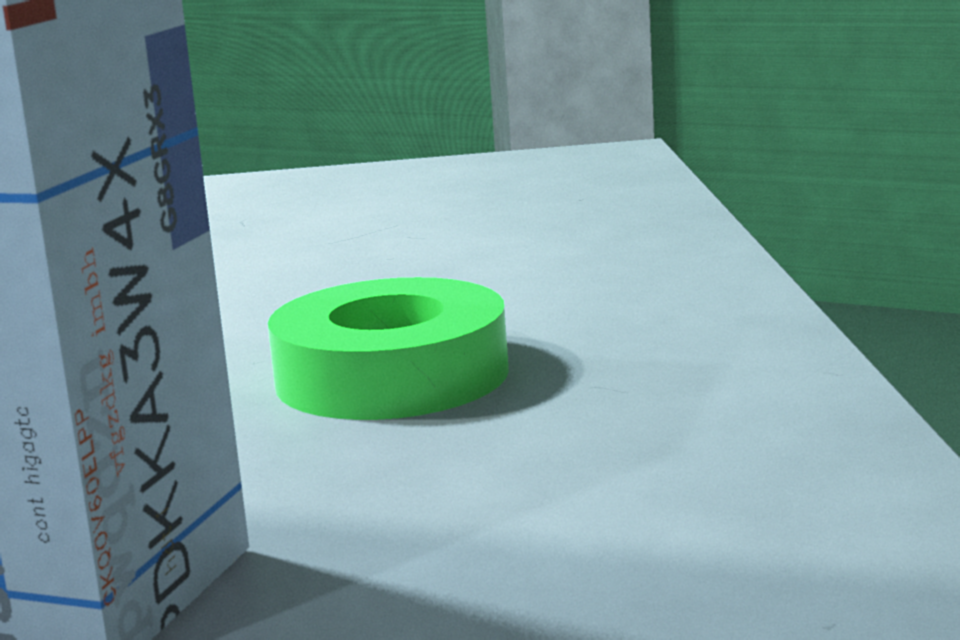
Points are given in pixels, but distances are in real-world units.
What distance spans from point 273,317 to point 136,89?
5.99 inches

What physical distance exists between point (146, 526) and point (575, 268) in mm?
255

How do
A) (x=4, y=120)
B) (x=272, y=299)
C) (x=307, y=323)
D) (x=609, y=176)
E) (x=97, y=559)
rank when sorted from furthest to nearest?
1. (x=609, y=176)
2. (x=272, y=299)
3. (x=307, y=323)
4. (x=97, y=559)
5. (x=4, y=120)

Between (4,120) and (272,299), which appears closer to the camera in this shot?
(4,120)

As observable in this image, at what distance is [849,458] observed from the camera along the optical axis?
373mm

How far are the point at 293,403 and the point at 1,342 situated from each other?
151mm

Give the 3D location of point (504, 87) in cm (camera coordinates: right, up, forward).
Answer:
(4.3, 41.1, 283.8)

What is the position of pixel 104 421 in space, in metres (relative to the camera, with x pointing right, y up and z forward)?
(-0.068, -0.019, 0.293)

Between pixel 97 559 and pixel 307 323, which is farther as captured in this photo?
pixel 307 323

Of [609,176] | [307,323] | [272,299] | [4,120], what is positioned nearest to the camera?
[4,120]

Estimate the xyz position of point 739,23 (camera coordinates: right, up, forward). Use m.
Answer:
(0.467, 0.534, 2.891)

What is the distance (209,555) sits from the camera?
331 millimetres

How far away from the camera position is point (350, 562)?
1.112 ft

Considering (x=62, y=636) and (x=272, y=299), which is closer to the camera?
(x=62, y=636)

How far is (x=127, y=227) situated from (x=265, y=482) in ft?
0.34

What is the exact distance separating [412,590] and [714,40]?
2.70 m

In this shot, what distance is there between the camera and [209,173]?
359.5 cm

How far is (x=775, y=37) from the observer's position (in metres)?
2.87

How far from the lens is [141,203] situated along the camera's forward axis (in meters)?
0.30

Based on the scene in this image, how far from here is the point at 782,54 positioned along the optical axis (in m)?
2.87

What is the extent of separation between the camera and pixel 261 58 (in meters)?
3.43

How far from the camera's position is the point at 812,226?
9.650 ft

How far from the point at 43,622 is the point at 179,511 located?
0.112 feet
